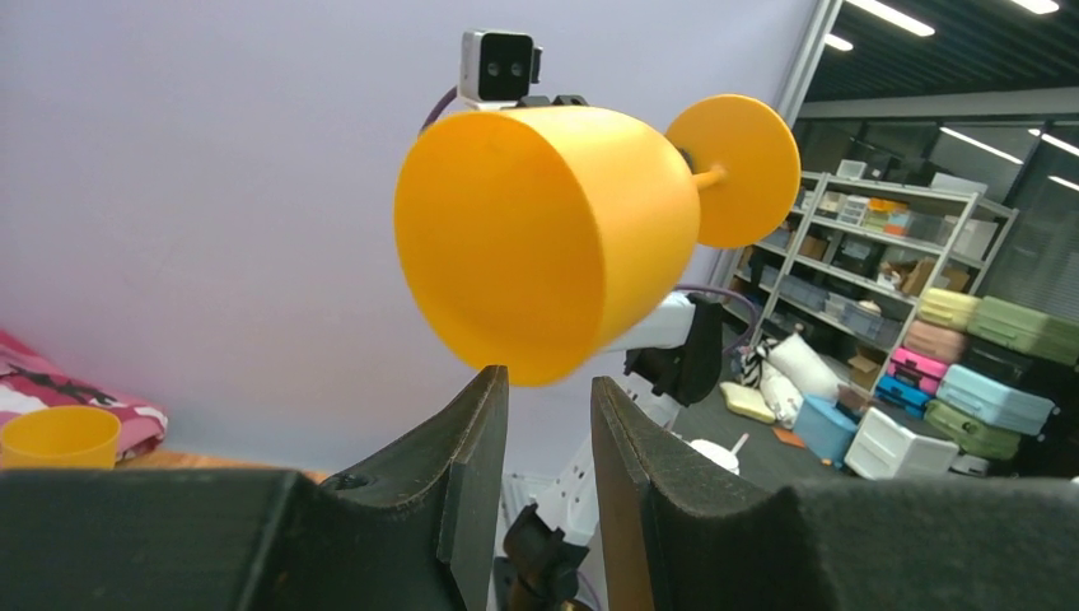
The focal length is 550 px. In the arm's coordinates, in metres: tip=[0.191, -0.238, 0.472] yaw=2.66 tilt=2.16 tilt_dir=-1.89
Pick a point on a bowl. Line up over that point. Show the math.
Bowl: at (547, 242)
Where the gripper would land: (546, 379)
Offset right in the image ≈ -0.010 m
Offset up in the image ≈ -0.001 m
Image right, in the arm's axes = (cos(yaw), sin(yaw)) = (cos(2.66), sin(2.66)) = (-0.886, 0.463)
Image up, in the arm's axes = (-sin(yaw), cos(yaw)) = (-0.463, -0.886)
Move = offset right × image right + offset up × image up = -0.010 × (-0.886, 0.463) + (-0.001) × (-0.463, -0.886) = (0.009, -0.004) m
New position = tip + move = (0.191, -0.238) + (0.009, -0.004) = (0.200, -0.242) m
Distance to move = √(0.009² + (-0.004)²) = 0.010 m
Already lined up (within 0.02 m)? 0.010 < 0.02, so yes
